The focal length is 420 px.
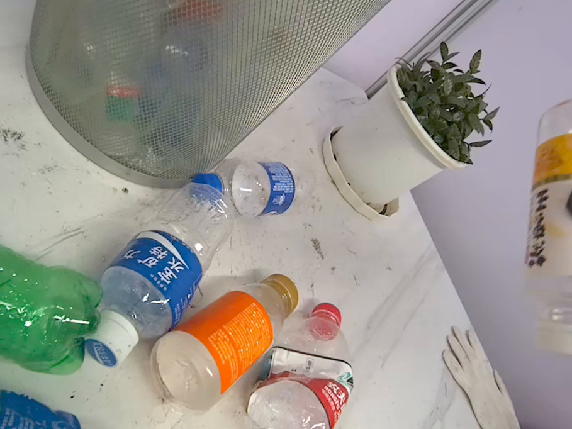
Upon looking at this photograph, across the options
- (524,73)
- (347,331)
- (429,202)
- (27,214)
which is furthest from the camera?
(429,202)

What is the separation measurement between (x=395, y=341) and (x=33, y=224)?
0.449m

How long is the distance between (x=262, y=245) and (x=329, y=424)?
0.656 ft

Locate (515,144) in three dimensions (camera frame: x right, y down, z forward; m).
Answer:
(0.400, -0.112, 0.809)

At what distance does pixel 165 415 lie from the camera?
1.003 feet

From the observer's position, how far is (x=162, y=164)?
0.381 metres

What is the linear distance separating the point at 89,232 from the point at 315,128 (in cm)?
45.1

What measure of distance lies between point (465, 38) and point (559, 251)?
729mm

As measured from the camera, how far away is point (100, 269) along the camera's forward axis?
32.6cm

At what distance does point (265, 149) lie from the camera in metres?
0.576

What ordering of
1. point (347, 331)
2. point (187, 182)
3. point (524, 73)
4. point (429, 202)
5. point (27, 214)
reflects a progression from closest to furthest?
point (27, 214) → point (187, 182) → point (347, 331) → point (524, 73) → point (429, 202)

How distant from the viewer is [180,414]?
1.029ft

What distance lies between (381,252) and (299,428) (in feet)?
1.235

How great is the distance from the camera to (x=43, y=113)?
359mm

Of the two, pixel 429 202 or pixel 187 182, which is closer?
pixel 187 182

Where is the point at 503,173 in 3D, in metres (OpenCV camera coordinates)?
(0.385, -0.067, 0.818)

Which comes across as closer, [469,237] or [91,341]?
[91,341]

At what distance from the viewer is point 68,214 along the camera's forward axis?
330 mm

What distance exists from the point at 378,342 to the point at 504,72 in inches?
22.20

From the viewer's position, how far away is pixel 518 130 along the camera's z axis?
81.0cm

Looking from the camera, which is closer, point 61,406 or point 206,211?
point 61,406

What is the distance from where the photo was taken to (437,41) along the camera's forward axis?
0.910 m

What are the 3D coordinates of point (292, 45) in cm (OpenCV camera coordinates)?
(0.3, -10.7, 30.0)
